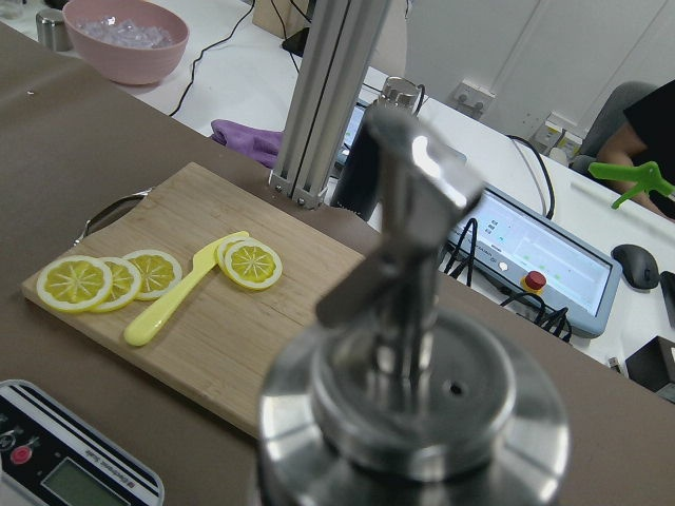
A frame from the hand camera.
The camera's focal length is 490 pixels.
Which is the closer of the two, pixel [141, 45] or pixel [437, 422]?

pixel [437, 422]

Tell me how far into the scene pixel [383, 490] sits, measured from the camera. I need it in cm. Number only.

15.1

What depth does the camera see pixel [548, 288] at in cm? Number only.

85.1

